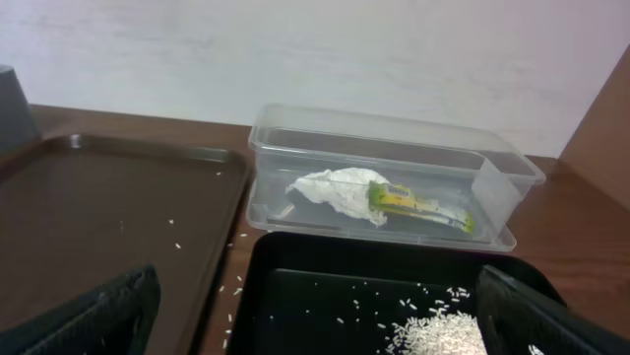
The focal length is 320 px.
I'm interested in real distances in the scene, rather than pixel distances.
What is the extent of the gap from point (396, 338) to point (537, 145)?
57.6cm

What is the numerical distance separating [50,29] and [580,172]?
0.977m

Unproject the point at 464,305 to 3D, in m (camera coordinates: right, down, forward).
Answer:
(0.144, 0.122, 0.299)

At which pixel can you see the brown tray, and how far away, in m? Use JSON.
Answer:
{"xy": [108, 206], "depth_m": 0.362}

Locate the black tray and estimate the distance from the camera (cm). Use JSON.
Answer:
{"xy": [325, 286], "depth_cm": 30.0}

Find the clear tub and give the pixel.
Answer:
(395, 133)

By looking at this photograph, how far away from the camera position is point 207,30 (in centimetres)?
52.7

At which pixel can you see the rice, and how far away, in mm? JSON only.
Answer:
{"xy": [439, 334], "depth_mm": 269}

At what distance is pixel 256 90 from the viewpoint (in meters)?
0.580

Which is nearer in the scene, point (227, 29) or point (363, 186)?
point (363, 186)

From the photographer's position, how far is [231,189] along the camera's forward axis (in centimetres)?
41.6

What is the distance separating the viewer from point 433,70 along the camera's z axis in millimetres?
563

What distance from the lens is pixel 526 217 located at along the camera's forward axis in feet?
1.473

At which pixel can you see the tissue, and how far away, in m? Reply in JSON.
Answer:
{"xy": [335, 185], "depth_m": 0.390}

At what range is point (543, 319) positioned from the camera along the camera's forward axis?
6.8cm

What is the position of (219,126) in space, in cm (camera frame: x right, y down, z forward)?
(-17.3, -9.1, 59.4)

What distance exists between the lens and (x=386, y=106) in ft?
1.956

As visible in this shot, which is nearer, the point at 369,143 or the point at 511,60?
the point at 369,143

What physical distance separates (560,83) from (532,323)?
0.677m

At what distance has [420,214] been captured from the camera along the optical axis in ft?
1.270

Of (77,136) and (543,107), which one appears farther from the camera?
(543,107)

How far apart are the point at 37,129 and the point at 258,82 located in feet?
1.144
